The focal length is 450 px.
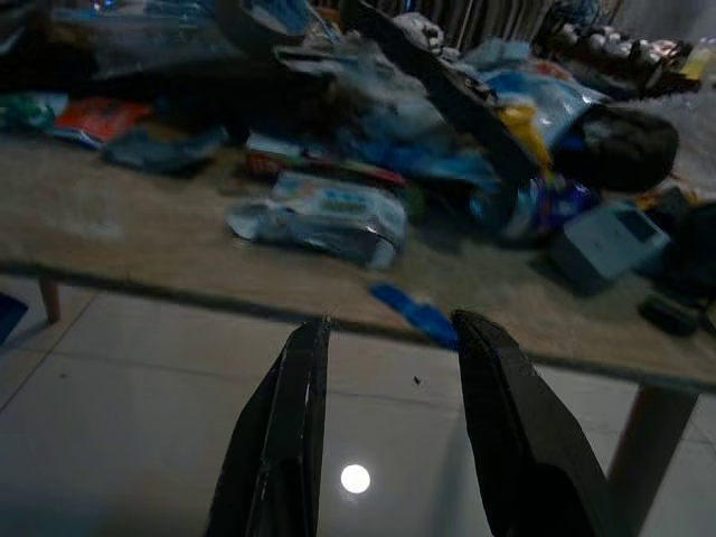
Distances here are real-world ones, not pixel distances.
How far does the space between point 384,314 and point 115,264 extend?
0.145 meters

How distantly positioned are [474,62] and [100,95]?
34.5cm

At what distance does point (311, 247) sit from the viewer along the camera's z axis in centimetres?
28.9

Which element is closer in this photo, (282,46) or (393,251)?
(393,251)

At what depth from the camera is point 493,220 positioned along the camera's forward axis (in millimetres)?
332

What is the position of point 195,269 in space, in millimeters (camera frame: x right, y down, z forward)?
(-89, 4, 252)

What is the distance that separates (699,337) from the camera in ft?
0.979

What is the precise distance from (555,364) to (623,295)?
10.7 centimetres

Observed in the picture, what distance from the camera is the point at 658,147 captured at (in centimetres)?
33.0

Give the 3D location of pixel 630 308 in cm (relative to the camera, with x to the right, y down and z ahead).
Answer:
(18.5, 3.1, 30.9)

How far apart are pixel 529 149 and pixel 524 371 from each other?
0.268 metres

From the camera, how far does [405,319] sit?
0.253 metres

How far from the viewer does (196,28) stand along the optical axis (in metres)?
0.400

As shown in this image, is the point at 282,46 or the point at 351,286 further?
the point at 282,46

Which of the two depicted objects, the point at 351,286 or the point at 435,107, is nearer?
the point at 351,286

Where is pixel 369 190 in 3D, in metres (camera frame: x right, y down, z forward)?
(0.009, -0.048, 0.312)

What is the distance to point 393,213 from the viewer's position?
0.984ft

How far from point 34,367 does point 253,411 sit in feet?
3.822

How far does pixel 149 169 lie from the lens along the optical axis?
33.4cm

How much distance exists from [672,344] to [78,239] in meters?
0.360

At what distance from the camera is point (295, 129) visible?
1.251 feet
